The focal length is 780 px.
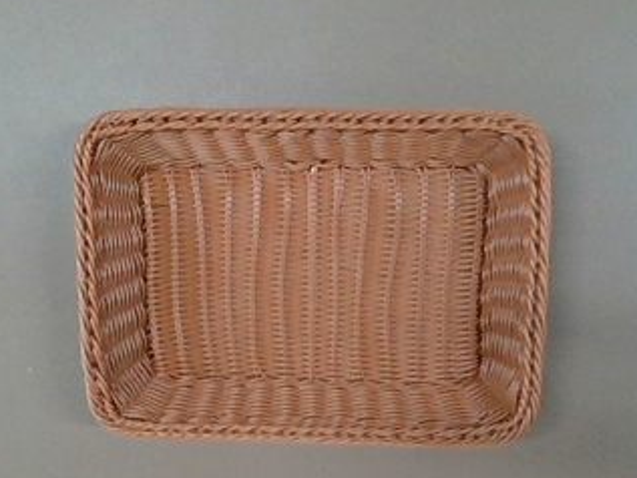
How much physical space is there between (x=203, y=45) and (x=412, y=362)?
303mm

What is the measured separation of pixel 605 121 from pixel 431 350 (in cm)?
22.4

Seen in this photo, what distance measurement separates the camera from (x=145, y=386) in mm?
628

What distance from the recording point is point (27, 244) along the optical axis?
644 millimetres

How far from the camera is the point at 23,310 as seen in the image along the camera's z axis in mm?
647

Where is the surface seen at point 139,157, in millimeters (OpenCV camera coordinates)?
(-139, -62, 617)

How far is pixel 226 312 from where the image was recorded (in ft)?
2.100

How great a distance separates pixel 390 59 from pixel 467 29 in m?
0.062

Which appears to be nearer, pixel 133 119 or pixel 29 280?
pixel 133 119

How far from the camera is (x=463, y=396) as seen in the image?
0.619 m

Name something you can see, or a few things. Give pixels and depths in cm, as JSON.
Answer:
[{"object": "brown wicker basket", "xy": [113, 276], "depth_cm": 60.6}]

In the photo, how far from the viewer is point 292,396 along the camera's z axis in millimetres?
619

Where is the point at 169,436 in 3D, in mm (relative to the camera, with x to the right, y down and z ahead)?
(-115, 152, 584)

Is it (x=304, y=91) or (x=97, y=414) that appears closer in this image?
(x=97, y=414)

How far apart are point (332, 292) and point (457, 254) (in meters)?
0.105

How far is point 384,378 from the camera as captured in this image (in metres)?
0.637

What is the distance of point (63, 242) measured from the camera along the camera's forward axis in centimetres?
64.3

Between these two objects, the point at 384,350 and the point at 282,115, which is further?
the point at 384,350
